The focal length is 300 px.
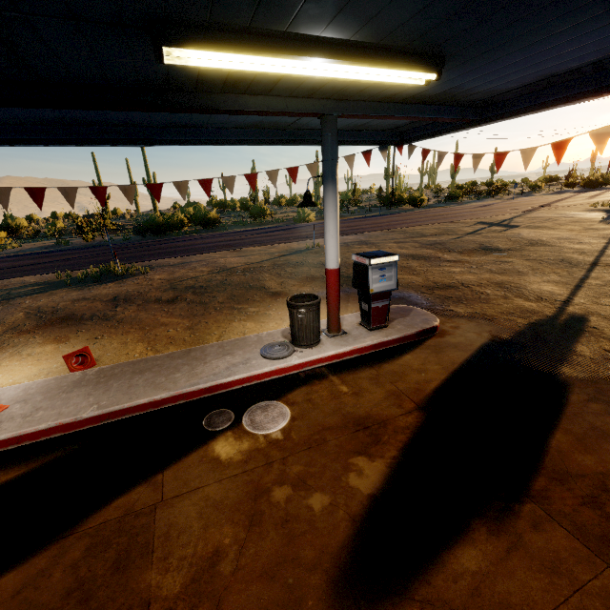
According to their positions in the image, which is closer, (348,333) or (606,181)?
(348,333)

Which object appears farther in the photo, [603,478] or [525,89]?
[525,89]

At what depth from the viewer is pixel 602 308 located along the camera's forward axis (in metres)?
7.07

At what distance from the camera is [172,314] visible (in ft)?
26.9

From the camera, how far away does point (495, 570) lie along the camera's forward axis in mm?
2465

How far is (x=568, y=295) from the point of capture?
25.9ft

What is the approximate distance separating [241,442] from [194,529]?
1.09m

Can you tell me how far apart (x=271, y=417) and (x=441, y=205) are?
3529 centimetres

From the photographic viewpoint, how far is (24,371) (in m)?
5.83

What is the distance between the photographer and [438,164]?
6.96m

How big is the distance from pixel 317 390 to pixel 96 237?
89.9 feet

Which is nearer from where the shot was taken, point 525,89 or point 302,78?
point 302,78

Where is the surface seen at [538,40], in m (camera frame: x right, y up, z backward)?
(2.44, 2.77, -3.19)

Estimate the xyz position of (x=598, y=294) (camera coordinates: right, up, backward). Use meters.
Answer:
(7.57, 0.28, -7.88)

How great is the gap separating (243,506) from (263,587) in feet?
2.44

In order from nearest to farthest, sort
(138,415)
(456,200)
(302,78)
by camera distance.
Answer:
(302,78) → (138,415) → (456,200)

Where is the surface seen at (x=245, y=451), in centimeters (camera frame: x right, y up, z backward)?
(-73, -180, -376)

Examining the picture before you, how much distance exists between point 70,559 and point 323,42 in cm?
530

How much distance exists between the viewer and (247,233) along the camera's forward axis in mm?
21406

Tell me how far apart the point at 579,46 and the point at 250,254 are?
1212cm

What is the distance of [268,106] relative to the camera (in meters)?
4.48

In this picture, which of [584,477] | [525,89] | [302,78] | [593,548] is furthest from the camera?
[525,89]

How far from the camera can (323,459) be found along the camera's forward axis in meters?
3.57
